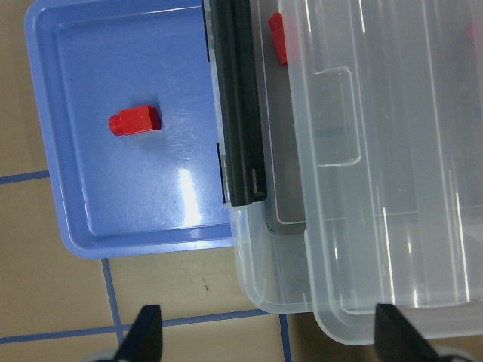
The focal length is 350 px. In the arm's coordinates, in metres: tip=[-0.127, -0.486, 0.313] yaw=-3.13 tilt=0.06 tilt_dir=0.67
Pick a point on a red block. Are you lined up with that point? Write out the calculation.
Red block: at (138, 120)
Where the gripper would land: (262, 192)
Error right in the image ≈ -0.154 m
Error up in the image ≈ 0.098 m
Image right, in the arm's axes = (cos(yaw), sin(yaw)) = (cos(-3.13), sin(-3.13)) = (-1.000, -0.012)
Image up, in the arm's axes = (-sin(yaw), cos(yaw)) = (0.012, -1.000)
Move = error right × image right + error up × image up = -0.154 × (-1.000, -0.012) + 0.098 × (0.012, -1.000) = (0.155, -0.096) m
New position = tip + move = (-0.127, -0.486) + (0.155, -0.096) = (0.028, -0.582) m
Distance to move = √(0.155² + (-0.096)²) = 0.182 m
Lined up (within 0.02 m)? 0.182 ≥ 0.02, so no
